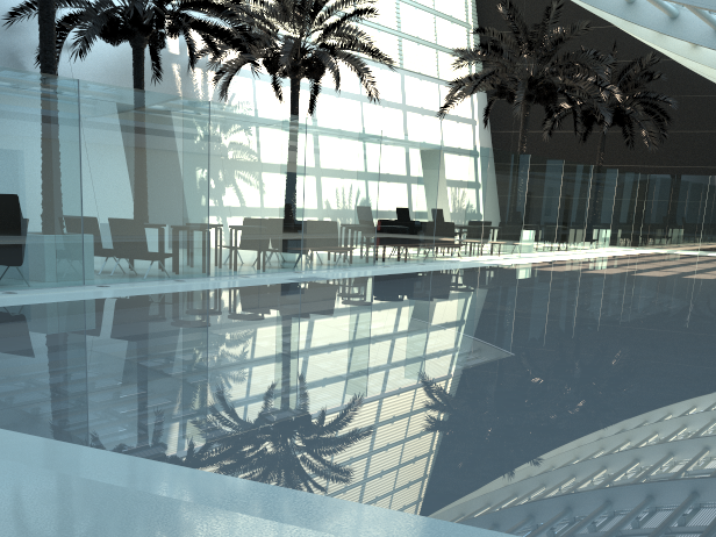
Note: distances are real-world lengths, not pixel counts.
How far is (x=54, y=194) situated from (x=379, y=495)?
402 inches

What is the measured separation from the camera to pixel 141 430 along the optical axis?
18.7 ft

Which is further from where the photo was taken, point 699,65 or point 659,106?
point 659,106

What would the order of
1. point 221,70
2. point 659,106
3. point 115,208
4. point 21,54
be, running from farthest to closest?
point 659,106, point 221,70, point 21,54, point 115,208

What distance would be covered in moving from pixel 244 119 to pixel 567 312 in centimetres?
647

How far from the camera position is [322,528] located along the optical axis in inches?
157

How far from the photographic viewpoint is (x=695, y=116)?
4049 centimetres

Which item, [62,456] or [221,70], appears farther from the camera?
[221,70]

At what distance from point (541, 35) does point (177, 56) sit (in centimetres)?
1031

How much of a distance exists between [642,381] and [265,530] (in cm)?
522

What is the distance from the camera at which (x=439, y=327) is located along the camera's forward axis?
11586mm

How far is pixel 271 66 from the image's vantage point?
26.4 m

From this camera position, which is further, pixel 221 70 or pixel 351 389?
pixel 221 70

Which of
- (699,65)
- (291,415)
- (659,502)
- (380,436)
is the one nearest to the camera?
(659,502)

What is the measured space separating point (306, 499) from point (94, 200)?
10.7m

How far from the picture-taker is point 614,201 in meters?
36.5

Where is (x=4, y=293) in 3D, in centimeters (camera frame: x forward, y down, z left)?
(1276, 29, 442)

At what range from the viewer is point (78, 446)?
5.23 m

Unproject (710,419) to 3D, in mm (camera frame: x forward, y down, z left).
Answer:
(6885, 1000, -2364)

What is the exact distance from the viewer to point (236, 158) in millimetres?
17286

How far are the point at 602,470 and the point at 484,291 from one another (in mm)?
11751

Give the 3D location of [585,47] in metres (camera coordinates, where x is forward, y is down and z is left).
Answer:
(42.48, -8.09, -8.60)

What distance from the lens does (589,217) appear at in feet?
113
